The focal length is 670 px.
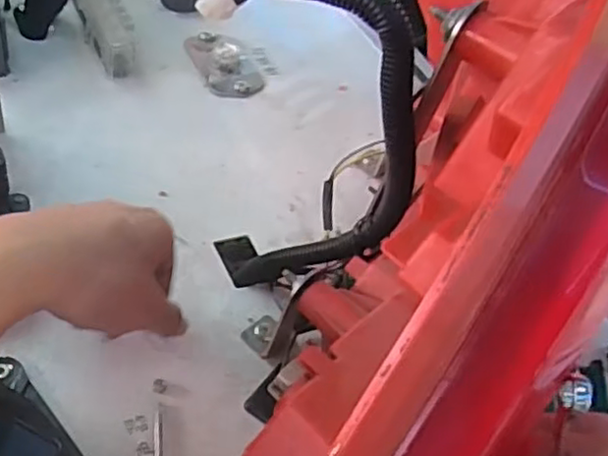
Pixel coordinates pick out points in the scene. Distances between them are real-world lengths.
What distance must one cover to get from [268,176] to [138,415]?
210mm

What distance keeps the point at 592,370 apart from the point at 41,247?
0.33m

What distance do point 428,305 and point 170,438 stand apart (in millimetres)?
178

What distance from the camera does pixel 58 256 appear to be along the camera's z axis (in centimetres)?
25.3

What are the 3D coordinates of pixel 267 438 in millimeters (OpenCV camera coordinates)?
(-17, 93, 293)

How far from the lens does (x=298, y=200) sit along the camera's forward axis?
47.9cm

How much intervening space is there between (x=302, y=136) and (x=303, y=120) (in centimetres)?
1.7

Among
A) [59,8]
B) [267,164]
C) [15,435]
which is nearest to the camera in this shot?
[15,435]

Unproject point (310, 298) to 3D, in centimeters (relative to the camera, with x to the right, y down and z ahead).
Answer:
(0.2, 3.5, 34.2)

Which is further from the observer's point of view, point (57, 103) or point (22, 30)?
point (22, 30)

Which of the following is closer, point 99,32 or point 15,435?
point 15,435

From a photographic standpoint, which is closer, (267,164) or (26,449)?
(26,449)

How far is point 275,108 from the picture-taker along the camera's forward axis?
54.0cm

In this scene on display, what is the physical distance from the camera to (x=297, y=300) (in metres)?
0.34

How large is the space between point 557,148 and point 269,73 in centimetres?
37.5

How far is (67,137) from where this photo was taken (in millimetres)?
469

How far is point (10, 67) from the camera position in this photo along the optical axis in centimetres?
50.8

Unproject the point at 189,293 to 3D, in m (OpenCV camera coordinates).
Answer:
(-0.071, 0.040, 0.405)

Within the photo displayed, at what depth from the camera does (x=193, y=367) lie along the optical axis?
0.37 m

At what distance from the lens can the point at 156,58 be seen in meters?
0.56

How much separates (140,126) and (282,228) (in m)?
0.14

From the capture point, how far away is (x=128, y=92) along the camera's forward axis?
0.52 m

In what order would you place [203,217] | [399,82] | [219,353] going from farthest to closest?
[203,217]
[219,353]
[399,82]
